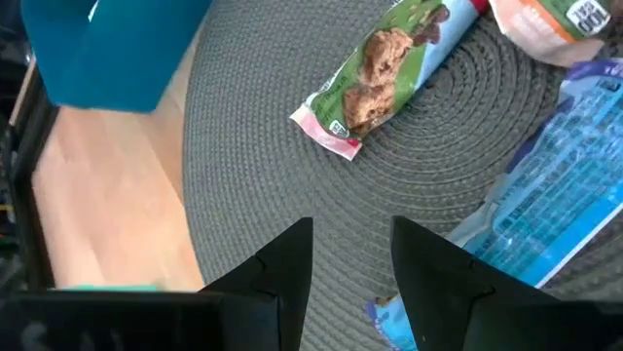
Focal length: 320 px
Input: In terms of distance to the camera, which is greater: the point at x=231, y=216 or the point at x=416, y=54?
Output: point at x=231, y=216
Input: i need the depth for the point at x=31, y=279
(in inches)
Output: 14.8
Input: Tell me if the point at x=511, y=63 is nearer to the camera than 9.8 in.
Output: yes
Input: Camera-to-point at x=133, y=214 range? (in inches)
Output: 11.2
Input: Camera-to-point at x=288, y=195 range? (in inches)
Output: 7.3
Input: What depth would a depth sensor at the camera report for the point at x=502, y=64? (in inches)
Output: 5.0
